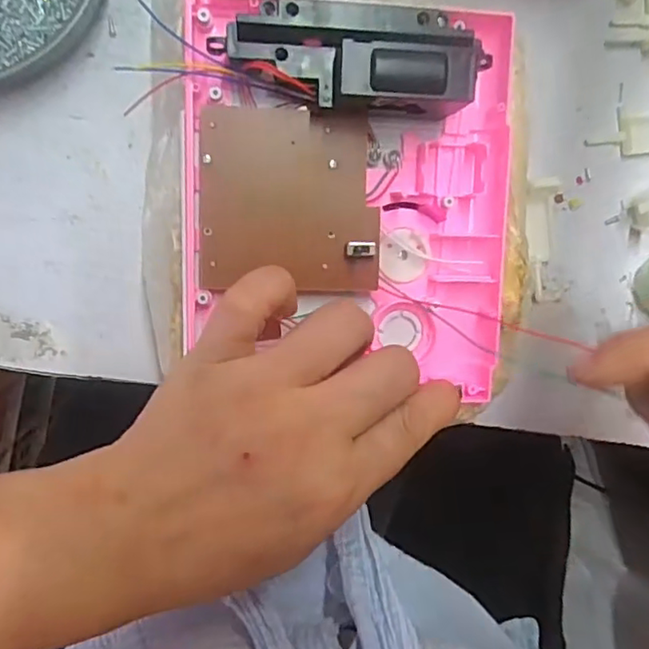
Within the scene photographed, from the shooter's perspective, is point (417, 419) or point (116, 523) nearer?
point (116, 523)

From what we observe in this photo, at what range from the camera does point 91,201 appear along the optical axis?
0.913ft

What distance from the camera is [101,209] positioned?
280 mm

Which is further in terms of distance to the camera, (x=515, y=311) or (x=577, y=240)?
(x=577, y=240)

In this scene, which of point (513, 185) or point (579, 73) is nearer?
point (513, 185)

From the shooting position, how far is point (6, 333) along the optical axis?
0.278 m

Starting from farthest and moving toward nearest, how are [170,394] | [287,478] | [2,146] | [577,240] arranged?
[577,240] → [2,146] → [170,394] → [287,478]

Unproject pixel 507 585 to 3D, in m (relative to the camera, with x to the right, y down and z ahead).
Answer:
(0.129, 0.184, 0.422)

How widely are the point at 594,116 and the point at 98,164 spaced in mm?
242

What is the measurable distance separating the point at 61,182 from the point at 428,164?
0.548 feet

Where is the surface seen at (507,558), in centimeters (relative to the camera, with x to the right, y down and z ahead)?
(13.1, 16.6, 42.5)

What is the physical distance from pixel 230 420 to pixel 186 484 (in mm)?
25

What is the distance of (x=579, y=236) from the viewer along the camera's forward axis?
30.3 cm

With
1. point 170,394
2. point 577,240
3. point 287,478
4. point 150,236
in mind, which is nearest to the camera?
point 287,478

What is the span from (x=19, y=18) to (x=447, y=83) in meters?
0.185

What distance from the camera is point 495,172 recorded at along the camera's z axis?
25.9 centimetres

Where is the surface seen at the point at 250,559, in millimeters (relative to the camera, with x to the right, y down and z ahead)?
(-25, 80, 203)

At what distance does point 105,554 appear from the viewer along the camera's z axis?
0.638ft

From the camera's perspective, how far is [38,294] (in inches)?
10.95

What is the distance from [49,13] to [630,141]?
0.909ft

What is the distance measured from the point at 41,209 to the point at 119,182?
0.037m

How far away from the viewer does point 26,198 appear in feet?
0.897

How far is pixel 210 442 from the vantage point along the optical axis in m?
0.199
